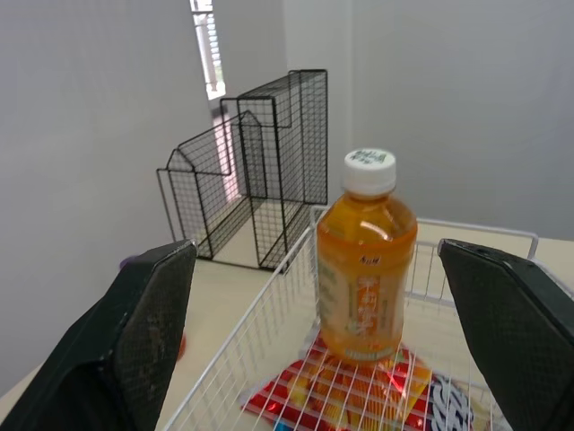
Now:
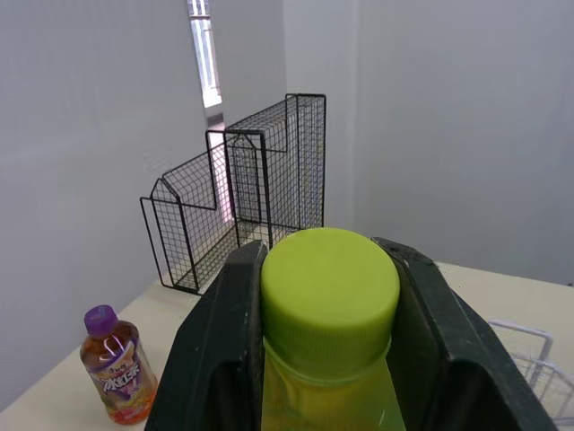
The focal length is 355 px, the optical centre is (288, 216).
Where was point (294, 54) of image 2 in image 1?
[293, 35]
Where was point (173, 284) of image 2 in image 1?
hidden
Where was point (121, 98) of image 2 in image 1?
[132, 79]
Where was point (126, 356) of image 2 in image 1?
hidden
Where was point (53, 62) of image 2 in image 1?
[70, 43]
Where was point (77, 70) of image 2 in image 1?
[91, 51]
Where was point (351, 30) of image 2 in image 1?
[346, 14]
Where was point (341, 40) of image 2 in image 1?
[337, 23]
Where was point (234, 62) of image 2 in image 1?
[236, 45]
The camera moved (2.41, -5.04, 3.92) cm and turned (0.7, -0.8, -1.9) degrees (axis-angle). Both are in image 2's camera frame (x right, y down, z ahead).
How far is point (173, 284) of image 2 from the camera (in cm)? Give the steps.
Same point in image 1: hidden, so can't triangulate
Depth by eye: about 63.0 cm
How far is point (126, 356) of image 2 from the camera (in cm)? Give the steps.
Same point in image 1: hidden, so can't triangulate
Depth by eye: about 38.1 cm
